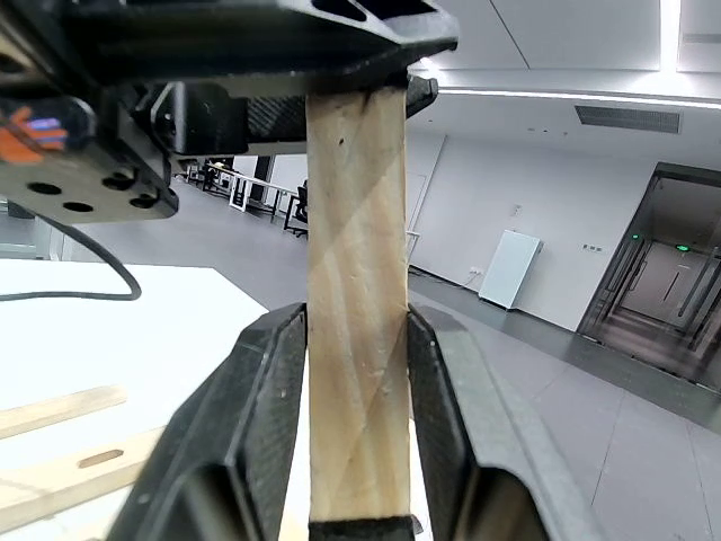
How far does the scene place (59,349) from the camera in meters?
0.398

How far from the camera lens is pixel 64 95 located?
71mm

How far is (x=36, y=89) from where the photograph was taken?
0.222 ft

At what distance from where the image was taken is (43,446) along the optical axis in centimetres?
27.8

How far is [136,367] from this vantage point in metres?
0.410

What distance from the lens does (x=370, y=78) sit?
8.7 centimetres

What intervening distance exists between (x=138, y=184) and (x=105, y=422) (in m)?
0.326

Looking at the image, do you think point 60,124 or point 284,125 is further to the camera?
point 284,125

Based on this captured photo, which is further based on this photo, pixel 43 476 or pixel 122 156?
pixel 43 476

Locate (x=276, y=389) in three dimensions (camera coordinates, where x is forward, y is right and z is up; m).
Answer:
(0.069, -0.017, -0.020)

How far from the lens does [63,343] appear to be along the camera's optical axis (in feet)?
1.350

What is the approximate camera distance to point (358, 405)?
9.5 centimetres

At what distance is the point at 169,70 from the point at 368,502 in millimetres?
117

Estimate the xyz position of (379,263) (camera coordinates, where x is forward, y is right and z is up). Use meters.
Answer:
(0.097, 0.006, 0.008)

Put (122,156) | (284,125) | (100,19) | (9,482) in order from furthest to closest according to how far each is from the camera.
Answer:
1. (9,482)
2. (284,125)
3. (122,156)
4. (100,19)

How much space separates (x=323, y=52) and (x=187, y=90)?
0.225ft

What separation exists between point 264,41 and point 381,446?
10.3 cm

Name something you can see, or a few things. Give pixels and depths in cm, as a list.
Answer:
- crossbar (357, 259): 9.7 cm
